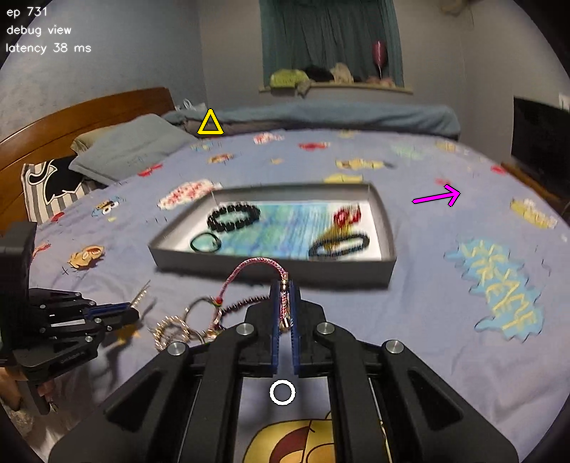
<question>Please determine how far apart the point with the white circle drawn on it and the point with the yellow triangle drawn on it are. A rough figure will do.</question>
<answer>1.41 meters</answer>
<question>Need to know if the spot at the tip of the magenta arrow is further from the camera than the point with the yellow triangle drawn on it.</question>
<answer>no</answer>
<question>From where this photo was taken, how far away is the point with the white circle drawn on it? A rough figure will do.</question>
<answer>0.13 meters</answer>
